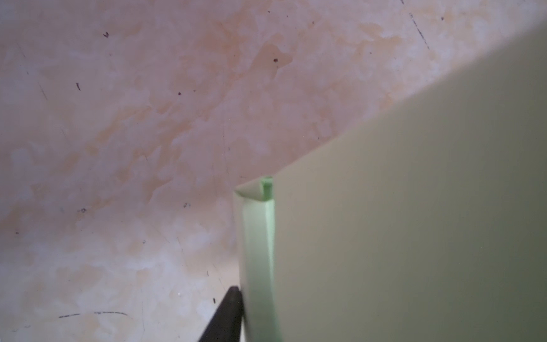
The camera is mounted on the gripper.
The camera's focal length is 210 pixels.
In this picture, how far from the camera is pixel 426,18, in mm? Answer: 240
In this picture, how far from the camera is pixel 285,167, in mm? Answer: 195
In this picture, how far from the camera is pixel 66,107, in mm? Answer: 173
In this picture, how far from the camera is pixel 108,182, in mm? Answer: 172
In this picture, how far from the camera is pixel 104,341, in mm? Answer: 159
